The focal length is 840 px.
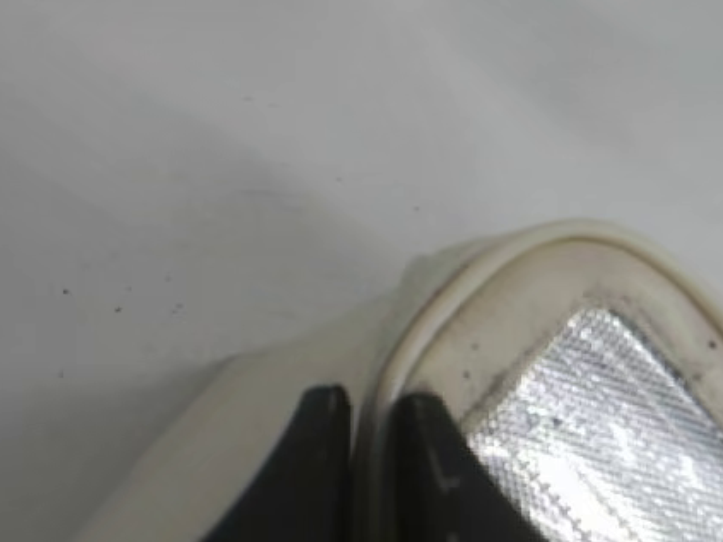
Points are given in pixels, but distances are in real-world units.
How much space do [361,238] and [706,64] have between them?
0.514 feet

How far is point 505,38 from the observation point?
0.909 ft

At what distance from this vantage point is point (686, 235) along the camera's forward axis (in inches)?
11.38

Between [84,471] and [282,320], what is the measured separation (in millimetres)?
62

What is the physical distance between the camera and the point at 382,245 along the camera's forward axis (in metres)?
0.25

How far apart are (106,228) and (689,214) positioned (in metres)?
0.19

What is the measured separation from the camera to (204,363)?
22.2 centimetres

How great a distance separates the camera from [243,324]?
22.8cm

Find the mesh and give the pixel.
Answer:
(626,464)

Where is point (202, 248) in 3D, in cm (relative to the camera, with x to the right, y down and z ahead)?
(-4.3, -0.6, 22.7)

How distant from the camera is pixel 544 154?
0.899 feet

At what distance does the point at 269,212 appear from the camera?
0.24 m

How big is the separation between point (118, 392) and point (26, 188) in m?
0.06

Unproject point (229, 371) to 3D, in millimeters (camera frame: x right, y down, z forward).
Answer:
(-34, 26, 221)

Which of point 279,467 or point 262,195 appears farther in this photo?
point 262,195

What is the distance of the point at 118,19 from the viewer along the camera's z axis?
0.23 metres

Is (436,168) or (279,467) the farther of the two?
(436,168)

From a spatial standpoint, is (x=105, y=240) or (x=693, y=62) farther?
(x=693, y=62)
